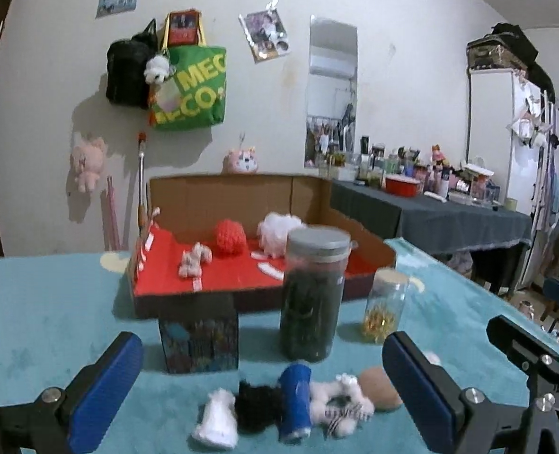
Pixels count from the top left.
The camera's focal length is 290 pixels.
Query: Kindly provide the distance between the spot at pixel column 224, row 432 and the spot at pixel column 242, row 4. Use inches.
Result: Around 63.8 inches.
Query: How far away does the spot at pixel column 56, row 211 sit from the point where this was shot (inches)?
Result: Around 45.5 inches.
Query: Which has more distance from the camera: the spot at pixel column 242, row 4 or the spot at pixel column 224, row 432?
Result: The spot at pixel column 242, row 4.
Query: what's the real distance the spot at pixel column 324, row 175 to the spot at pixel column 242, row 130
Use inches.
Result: Around 19.3 inches.
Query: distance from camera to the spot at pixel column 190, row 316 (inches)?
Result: Around 8.7 inches.
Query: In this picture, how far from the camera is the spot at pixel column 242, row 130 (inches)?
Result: Around 53.0 inches.
